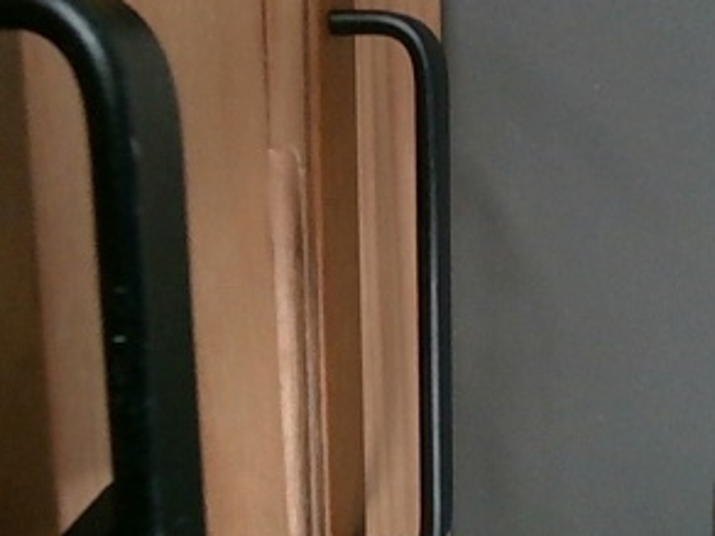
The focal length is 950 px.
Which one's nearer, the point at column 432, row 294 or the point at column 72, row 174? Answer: point at column 72, row 174
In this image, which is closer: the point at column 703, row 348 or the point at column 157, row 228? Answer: point at column 157, row 228
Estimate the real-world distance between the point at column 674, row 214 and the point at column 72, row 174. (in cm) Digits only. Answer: 27.1
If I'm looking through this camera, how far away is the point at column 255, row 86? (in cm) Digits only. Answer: 22.9
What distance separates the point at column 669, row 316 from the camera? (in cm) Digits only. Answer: 37.9
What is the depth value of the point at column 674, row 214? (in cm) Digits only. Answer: 36.9
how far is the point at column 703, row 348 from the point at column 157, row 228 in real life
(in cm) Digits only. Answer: 30.6
